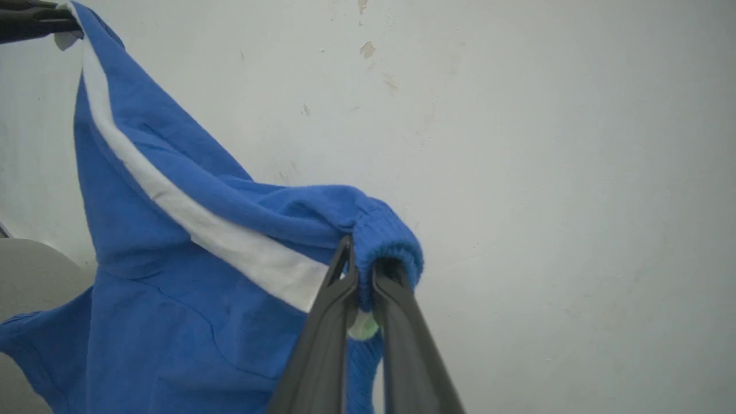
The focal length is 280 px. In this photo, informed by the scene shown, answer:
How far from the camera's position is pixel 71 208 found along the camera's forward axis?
624 millimetres

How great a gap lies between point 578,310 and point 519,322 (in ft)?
0.18

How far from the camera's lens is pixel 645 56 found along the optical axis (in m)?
0.24

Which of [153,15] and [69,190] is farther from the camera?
[69,190]

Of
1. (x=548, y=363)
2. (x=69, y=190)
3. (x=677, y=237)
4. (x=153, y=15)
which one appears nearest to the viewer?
(x=677, y=237)

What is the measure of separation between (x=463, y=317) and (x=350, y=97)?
0.906 ft

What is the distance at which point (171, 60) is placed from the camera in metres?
0.41

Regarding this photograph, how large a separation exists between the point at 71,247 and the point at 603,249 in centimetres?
101.8

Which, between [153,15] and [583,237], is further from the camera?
[153,15]

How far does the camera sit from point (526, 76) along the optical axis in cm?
25.7

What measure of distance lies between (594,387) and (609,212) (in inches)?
7.14

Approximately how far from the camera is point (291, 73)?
1.113 feet

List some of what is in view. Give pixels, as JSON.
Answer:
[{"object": "gathered waistband", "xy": [391, 247]}, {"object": "garment", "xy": [172, 276]}]

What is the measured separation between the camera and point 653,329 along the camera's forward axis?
0.803 feet

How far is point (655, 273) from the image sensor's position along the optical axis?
0.780 feet

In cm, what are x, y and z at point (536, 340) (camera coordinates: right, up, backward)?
(17.6, -13.9, -28.7)

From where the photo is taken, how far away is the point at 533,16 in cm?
27.1

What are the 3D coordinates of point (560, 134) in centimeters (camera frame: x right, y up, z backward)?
(17.5, 6.4, -24.9)
